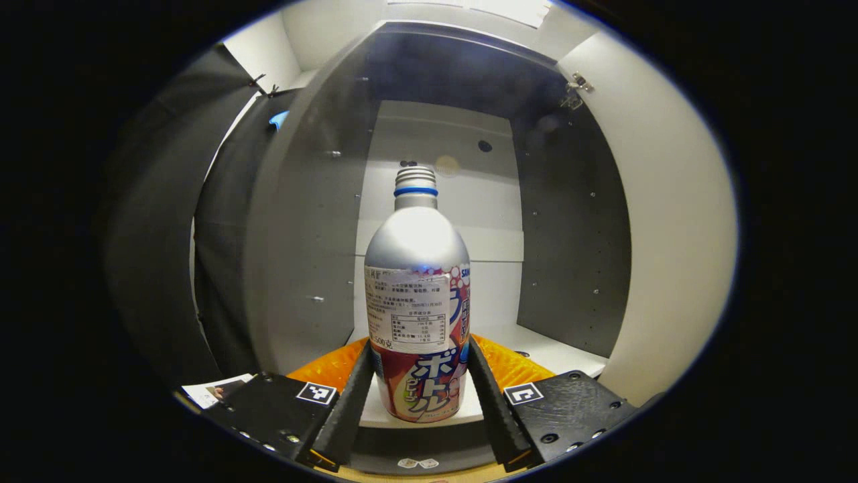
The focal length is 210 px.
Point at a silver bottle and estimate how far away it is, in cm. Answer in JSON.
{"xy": [415, 302], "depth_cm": 9.0}
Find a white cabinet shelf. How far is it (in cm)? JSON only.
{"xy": [536, 351], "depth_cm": 25.8}
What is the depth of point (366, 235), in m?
0.394
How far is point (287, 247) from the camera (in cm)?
12.5
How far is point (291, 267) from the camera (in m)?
0.132
